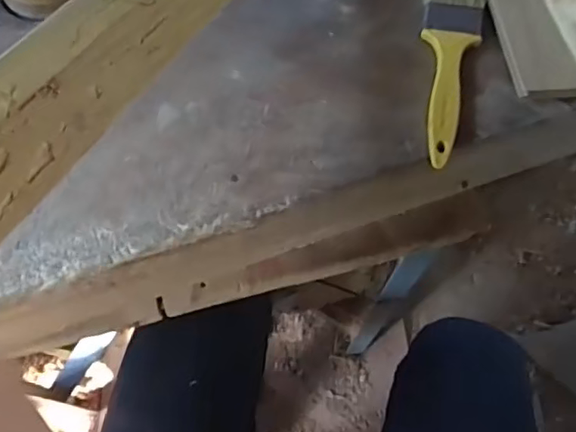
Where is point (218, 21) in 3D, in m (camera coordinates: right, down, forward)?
(-0.056, -0.158, 0.453)

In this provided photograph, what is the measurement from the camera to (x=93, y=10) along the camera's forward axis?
306mm

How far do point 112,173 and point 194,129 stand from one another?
69 mm

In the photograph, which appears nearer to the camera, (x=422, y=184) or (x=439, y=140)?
(x=439, y=140)

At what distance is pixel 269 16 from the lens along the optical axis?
458mm

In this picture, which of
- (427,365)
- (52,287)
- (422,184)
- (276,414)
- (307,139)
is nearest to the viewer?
(52,287)

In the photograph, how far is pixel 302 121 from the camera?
0.424 metres

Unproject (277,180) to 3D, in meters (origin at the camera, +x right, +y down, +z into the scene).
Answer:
(-0.008, -0.026, 0.405)

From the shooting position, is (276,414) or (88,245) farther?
(276,414)

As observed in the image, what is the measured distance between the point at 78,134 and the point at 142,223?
0.367ft

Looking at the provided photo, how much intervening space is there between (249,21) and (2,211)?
269 mm

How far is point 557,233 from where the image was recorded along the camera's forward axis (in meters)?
1.211

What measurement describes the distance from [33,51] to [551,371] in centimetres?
102.6

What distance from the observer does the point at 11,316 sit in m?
0.388

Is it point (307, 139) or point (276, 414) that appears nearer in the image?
point (307, 139)

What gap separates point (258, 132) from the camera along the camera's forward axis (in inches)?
16.59

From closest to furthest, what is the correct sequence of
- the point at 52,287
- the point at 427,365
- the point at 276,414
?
the point at 52,287
the point at 427,365
the point at 276,414

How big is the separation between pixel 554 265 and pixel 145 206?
1004 mm

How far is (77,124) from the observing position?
29.2cm

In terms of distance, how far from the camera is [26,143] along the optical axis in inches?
10.71

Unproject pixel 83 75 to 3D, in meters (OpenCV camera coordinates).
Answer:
(-0.111, -0.076, 0.298)

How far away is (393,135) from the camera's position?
419 millimetres

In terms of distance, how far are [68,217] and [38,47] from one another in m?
0.144
